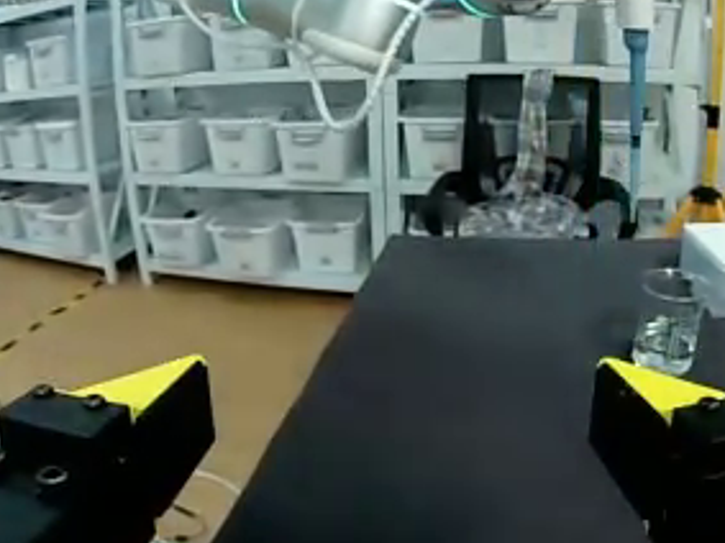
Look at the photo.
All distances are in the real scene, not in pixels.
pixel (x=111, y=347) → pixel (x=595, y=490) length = 2.0 m
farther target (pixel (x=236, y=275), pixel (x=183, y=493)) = pixel (x=236, y=275)
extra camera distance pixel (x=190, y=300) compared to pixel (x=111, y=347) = 0.3 m
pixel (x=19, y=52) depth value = 2.2 m
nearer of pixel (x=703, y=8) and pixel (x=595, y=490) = pixel (x=595, y=490)
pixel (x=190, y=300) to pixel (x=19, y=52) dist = 1.6 m
